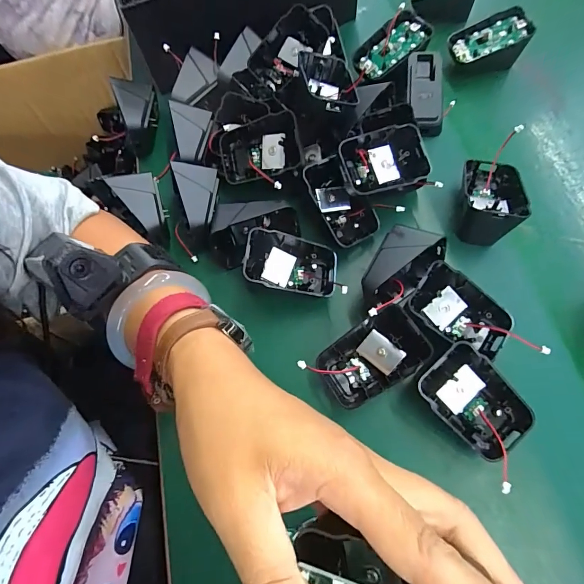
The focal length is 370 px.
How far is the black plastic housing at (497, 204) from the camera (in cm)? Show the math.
Edges: (487, 161), (487, 246)
Real size ≈ 6.7 cm
Size in pixels = 246 - 161 = 85 px
Depth = focal length * real size / size in pixels = 370 * 6.7 / 85 = 29.2 cm
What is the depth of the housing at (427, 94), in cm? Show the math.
Edges: (424, 52), (425, 136)
Real size ≈ 7.6 cm
Size in pixels = sqrt((425 - 424)^2 + (136 - 52)^2) = 84 px
Depth = focal length * real size / size in pixels = 370 * 7.6 / 84 = 33.5 cm
